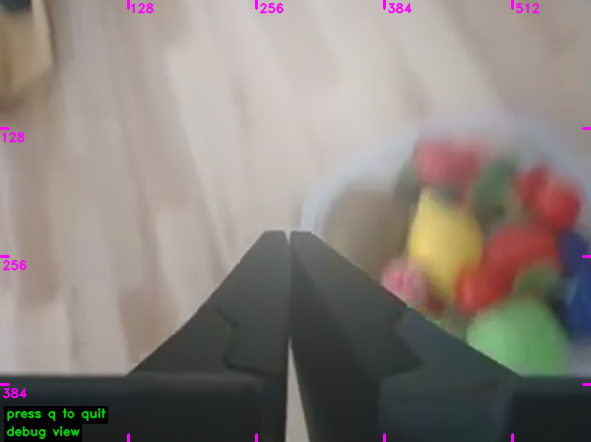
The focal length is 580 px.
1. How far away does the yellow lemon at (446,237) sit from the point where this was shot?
~322 millimetres
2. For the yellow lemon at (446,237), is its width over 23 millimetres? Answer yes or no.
yes
